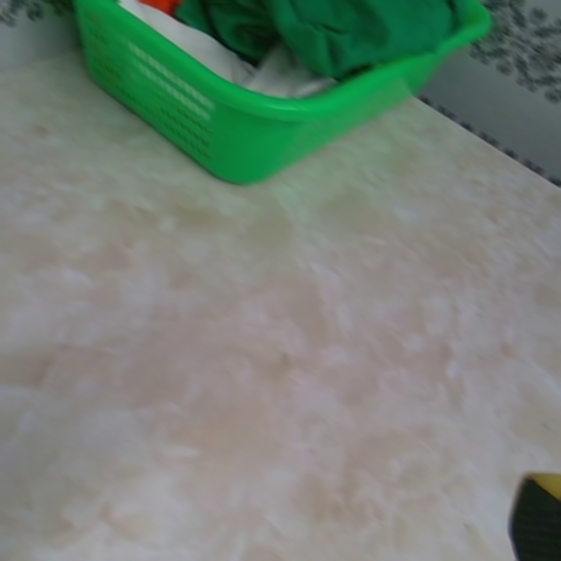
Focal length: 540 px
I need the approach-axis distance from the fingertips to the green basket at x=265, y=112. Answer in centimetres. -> The axial distance from the jaws to the green basket at x=265, y=112 is 27.4 centimeters.
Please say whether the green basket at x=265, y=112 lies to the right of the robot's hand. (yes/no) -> yes
